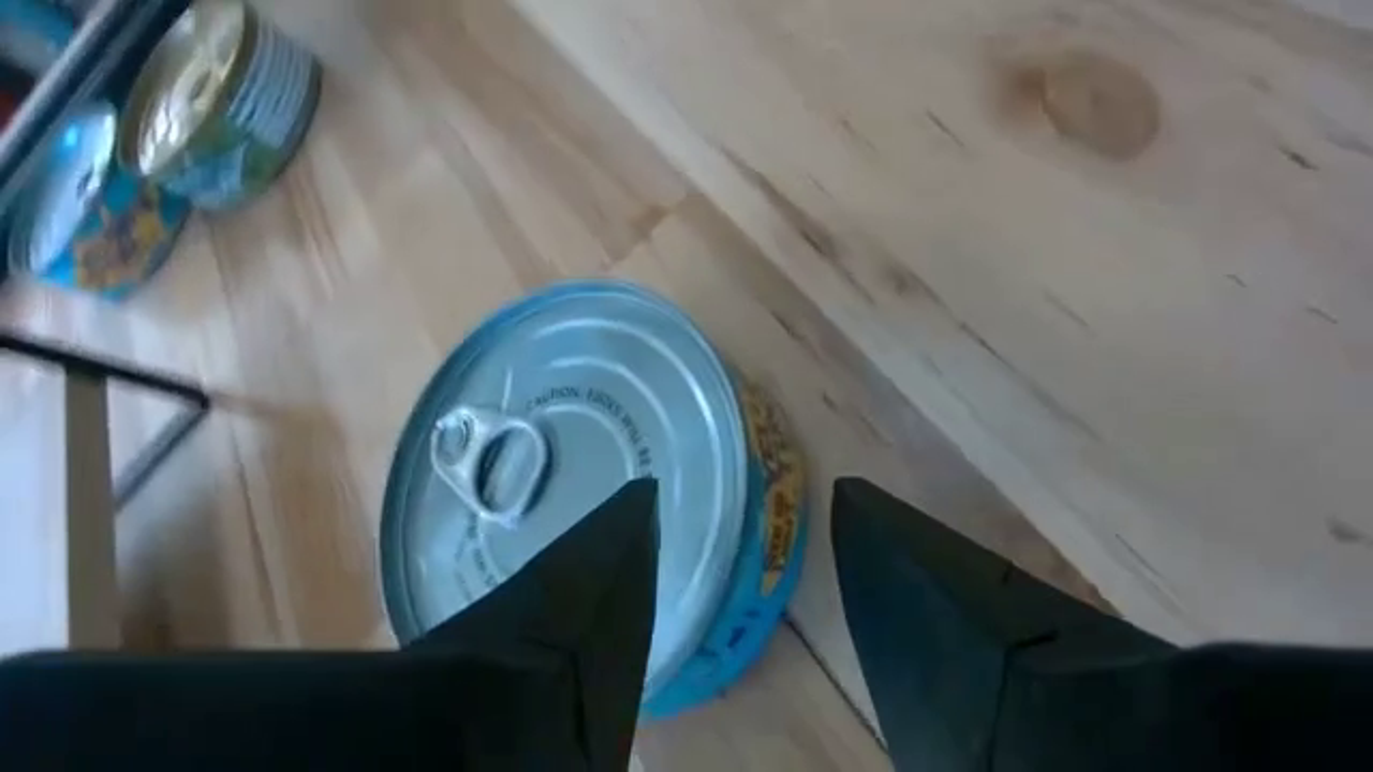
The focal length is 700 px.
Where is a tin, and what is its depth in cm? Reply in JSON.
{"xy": [563, 492], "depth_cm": 12.6}
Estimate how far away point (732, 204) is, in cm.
17.0
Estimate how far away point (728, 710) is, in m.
0.134
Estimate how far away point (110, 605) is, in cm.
18.8
